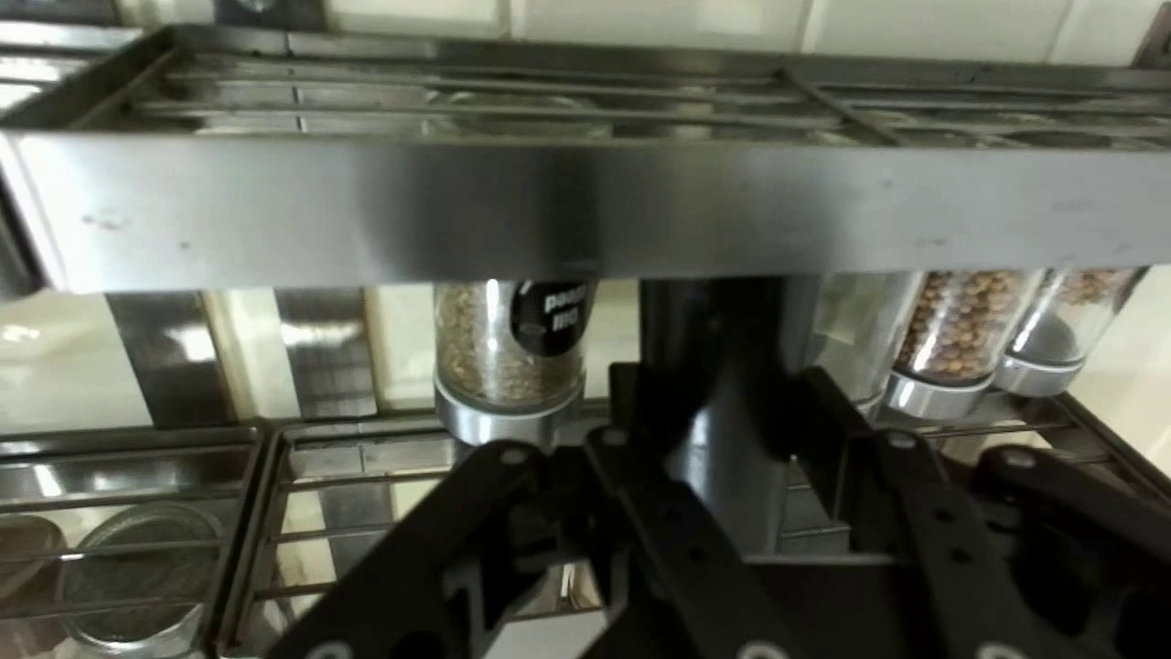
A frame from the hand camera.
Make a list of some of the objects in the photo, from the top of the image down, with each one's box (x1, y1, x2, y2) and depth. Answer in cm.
1. metal spice rack: [0, 26, 1171, 292]; 9.4 cm
2. glass spice jar: [424, 92, 610, 445]; 16.9 cm
3. glass spice jar: [994, 268, 1145, 397]; 20.5 cm
4. glass spice jar: [887, 270, 1043, 420]; 19.1 cm
5. round glass jar: [435, 280, 594, 413]; 16.6 cm
6. metal spice rack: [216, 394, 1171, 658]; 23.4 cm
7. metal spice rack: [0, 427, 263, 659]; 21.2 cm
8. glass spice jar: [57, 502, 224, 657]; 17.1 cm
9. glass spice jar: [0, 514, 68, 659]; 18.1 cm

